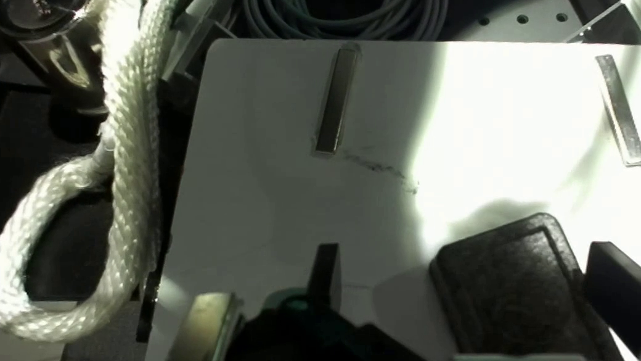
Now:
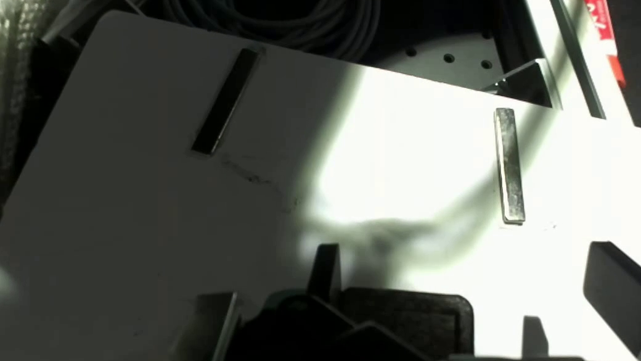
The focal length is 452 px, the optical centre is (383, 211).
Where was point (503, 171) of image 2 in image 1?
[615, 117]
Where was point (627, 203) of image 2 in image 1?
out of view
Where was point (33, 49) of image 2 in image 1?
[157, 88]
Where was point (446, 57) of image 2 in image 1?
[519, 19]
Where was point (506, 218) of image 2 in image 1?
[627, 161]
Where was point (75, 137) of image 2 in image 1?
[214, 158]
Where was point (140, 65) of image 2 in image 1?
[252, 83]
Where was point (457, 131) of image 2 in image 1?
[558, 86]
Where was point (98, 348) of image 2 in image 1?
hidden
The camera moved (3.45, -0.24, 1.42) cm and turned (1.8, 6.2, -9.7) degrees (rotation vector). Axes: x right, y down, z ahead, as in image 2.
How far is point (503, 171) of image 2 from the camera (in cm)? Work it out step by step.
Match in image 1: (615, 117)
Lens distortion: small
Corrected for the turn = (615, 117) rotated by (-1.8, -6.2, 9.7) degrees = (566, 170)
Shift in x = 566 - 503 = 63 px
Pixels from centre = 566 - 383 = 183 px
Depth = (focal length · move right - pixels from centre · move ahead) / shift = (452 · 3.45 - 183 · 1.42) / 63 = (1559.4 - 259.86) / 63 = 1299.54 / 63 = 20.6 cm
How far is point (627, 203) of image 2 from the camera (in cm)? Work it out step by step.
Match in image 1: out of view, so can't triangulate
Depth ≈ 21.4 cm
